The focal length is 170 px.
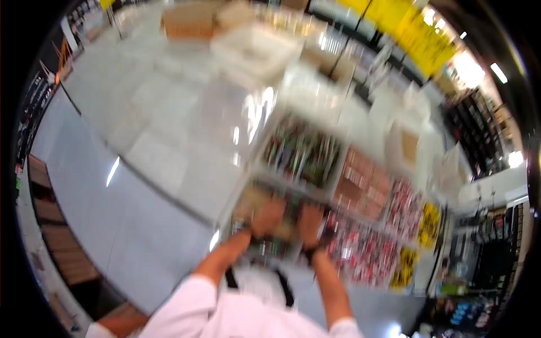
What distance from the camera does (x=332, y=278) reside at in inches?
14.77

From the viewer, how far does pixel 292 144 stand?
0.62 meters

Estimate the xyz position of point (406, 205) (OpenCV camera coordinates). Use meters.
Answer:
(0.629, 0.157, 0.659)

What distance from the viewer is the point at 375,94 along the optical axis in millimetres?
842

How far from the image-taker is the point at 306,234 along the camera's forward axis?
583mm

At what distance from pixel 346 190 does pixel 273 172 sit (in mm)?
298

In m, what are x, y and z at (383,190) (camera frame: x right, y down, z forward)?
(0.477, 0.082, 0.677)

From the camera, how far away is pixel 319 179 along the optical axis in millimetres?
639

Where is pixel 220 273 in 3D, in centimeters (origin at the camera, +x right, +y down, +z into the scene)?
(-12.5, 22.0, 31.8)

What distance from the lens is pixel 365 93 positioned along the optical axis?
2.825 feet

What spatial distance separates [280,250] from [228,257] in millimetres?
324

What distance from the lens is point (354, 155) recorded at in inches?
26.59

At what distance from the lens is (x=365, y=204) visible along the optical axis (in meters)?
0.66

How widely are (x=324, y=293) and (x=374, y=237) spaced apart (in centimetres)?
47.1

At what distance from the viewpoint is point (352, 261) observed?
646mm

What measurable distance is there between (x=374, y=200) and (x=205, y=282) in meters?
0.70
